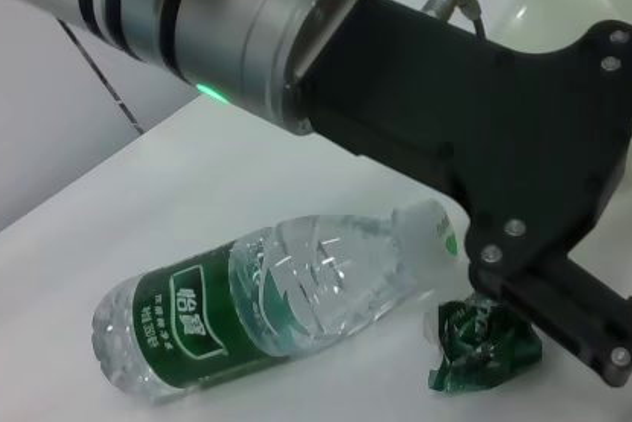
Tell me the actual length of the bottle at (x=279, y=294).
Around 180 millimetres long.
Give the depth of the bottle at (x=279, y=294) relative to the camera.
I'd say 410 millimetres.
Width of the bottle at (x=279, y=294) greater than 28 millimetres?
yes
